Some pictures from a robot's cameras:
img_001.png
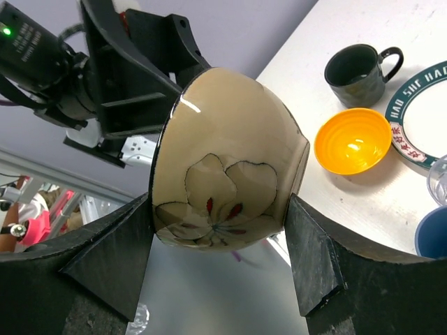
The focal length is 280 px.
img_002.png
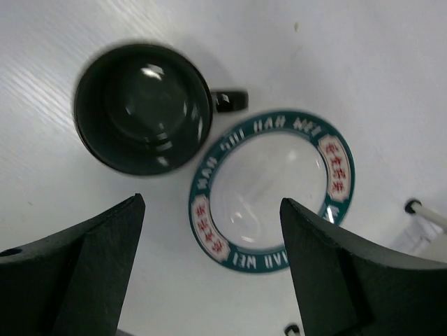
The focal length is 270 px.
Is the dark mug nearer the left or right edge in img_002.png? left
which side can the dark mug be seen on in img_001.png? right
